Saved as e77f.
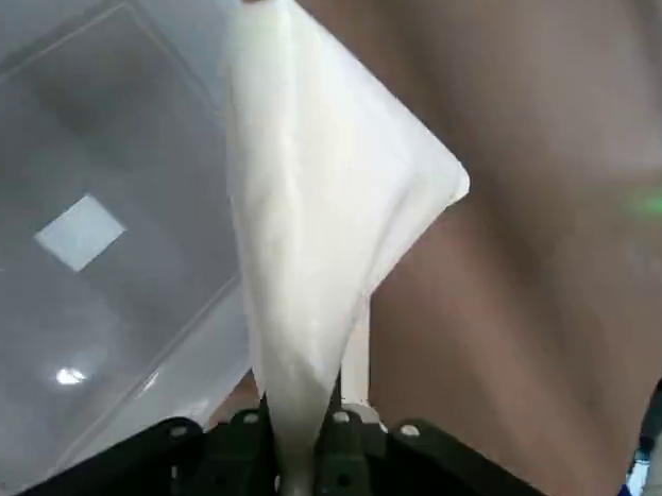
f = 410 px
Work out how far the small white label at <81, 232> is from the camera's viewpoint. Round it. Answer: 30 cm
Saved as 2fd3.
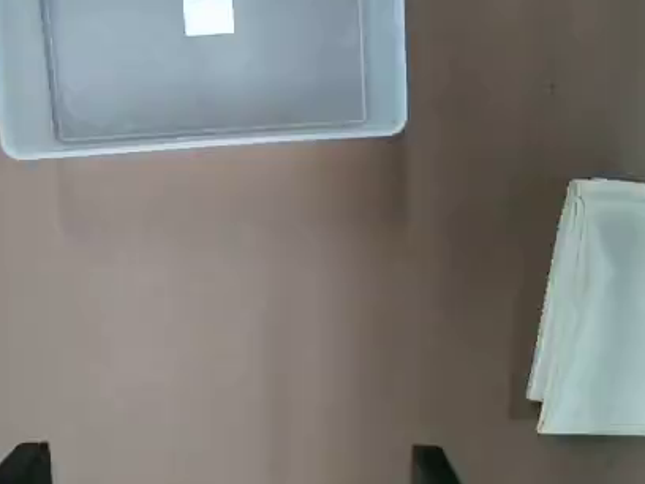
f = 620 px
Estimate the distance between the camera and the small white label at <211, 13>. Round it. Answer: 56 cm
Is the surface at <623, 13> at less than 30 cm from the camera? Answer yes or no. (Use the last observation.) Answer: no
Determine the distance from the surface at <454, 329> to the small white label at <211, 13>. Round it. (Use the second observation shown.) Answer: 39 cm
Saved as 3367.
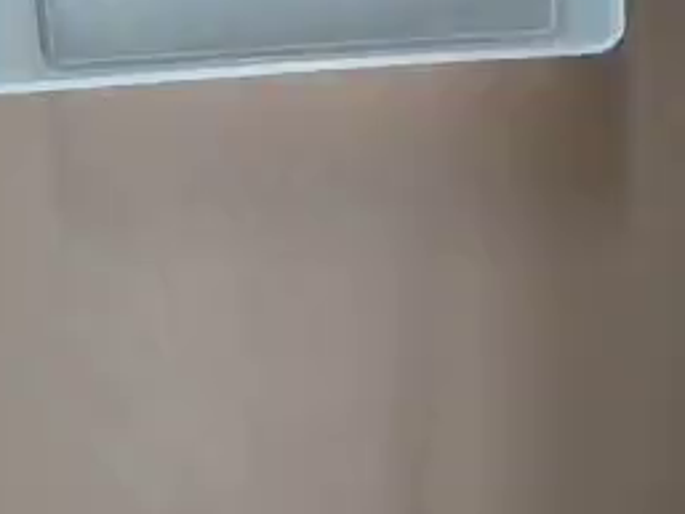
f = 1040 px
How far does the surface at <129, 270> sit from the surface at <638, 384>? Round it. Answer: 31 cm
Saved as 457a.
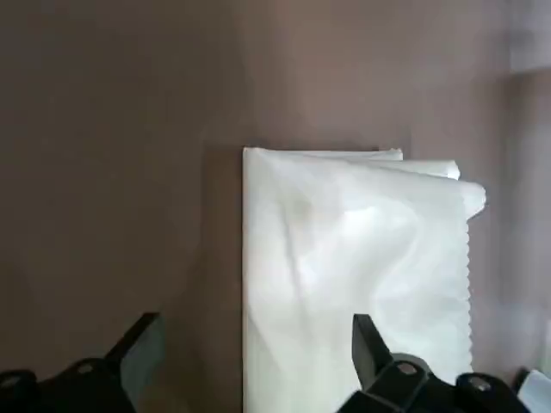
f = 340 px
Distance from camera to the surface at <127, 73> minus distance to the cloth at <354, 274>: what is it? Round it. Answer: -3 cm
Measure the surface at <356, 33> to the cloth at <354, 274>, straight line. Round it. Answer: 21 cm
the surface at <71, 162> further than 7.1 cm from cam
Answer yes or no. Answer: yes
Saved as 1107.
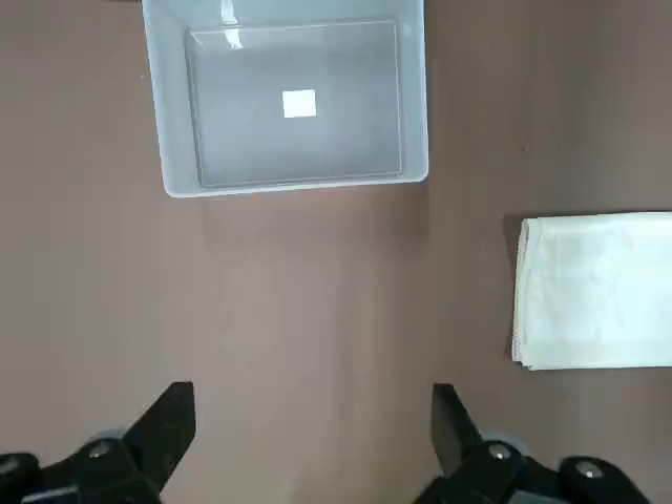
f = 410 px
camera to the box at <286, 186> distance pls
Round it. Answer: 51 cm
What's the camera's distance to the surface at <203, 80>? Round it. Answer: 57 cm
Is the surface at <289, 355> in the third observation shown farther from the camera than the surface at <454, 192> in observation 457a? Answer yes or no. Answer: yes
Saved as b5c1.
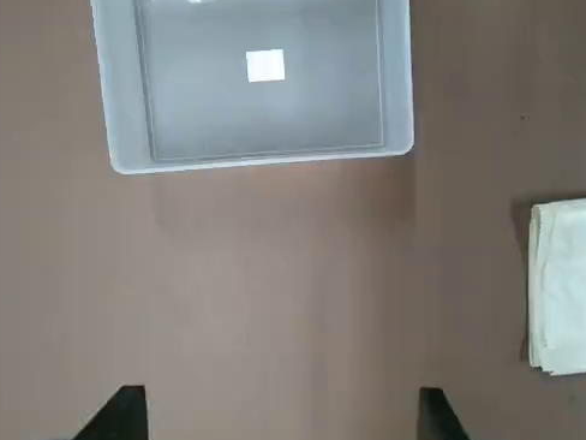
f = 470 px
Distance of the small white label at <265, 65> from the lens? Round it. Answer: 59 cm
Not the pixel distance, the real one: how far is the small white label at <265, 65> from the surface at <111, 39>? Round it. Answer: 18 cm
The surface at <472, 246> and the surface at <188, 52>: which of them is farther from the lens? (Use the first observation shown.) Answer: the surface at <472, 246>
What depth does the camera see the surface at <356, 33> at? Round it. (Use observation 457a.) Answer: 28 cm
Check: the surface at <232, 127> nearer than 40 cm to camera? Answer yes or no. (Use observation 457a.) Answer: yes
